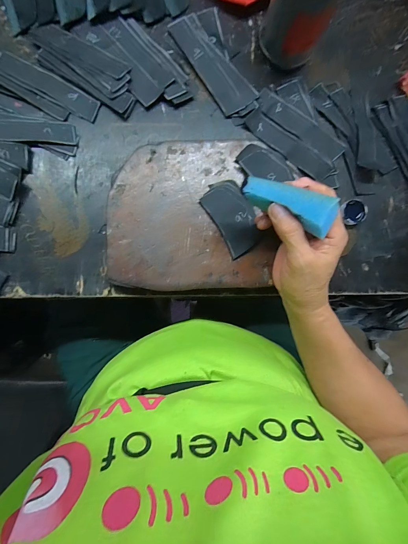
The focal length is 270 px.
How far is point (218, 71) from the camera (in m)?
0.339
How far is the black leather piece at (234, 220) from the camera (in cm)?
31.9
